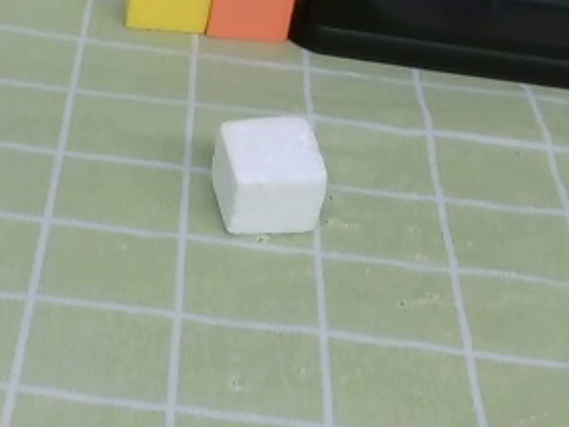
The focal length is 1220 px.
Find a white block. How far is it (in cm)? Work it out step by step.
Pixel: (268, 166)
Edge pixels: (270, 118), (270, 233)
Span in the image = 233 − 118 = 115 px
Real span ≈ 4.1 cm
Distance from the camera = focal length × real span ÷ span in the image = 1220 × 4.1 ÷ 115 = 43.5 cm
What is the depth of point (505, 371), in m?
0.391
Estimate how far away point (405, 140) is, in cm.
48.5
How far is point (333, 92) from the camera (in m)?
0.507
